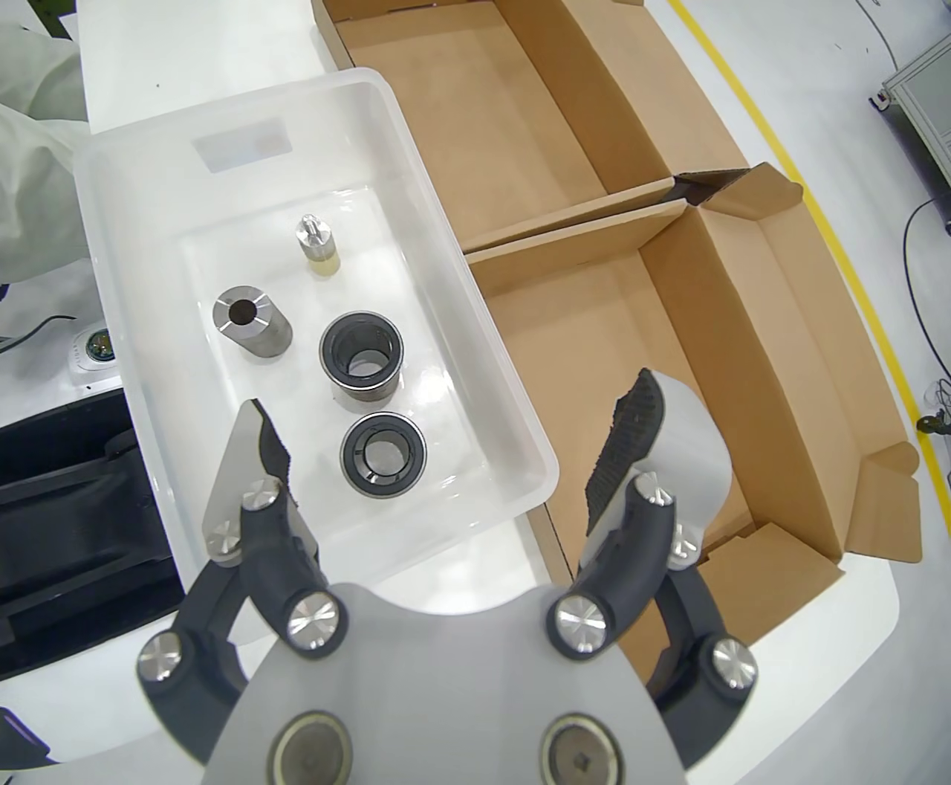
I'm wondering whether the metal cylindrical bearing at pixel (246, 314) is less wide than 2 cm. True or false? false
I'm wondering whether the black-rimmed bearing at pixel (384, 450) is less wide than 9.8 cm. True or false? true
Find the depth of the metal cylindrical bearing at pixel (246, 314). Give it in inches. 9.5 in
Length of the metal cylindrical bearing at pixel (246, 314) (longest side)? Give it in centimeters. 5.6 cm
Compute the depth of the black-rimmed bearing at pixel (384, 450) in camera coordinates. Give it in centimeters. 23.7 cm
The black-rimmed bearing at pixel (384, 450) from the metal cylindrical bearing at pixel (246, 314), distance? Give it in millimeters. 133 mm
